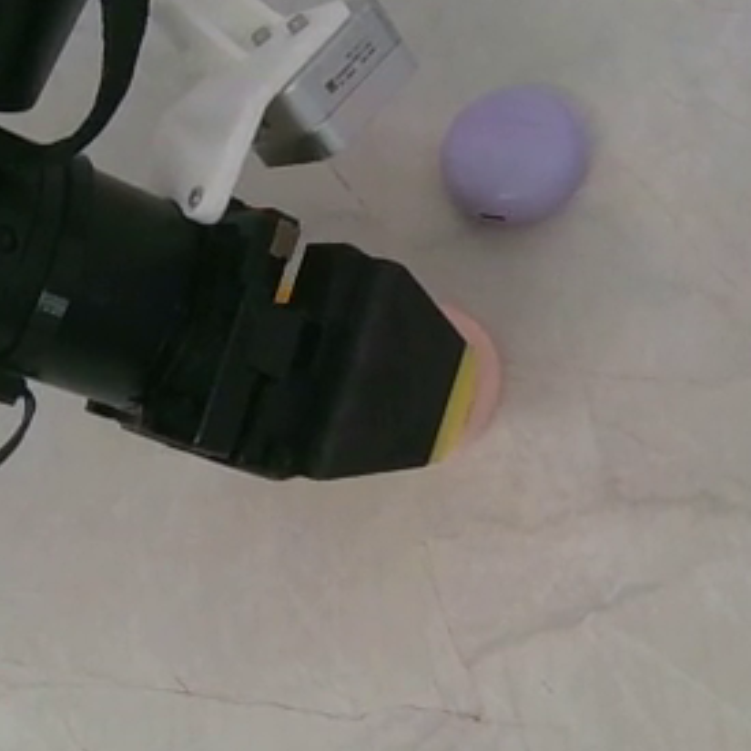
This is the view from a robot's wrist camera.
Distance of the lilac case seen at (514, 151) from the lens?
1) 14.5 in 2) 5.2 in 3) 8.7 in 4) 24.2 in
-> 1
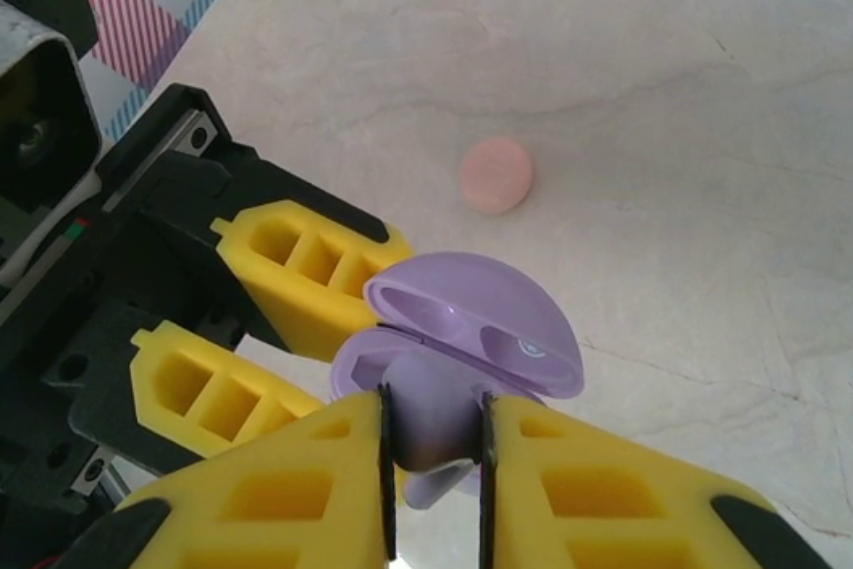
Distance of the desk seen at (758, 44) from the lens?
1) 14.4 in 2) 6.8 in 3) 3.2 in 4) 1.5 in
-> 1
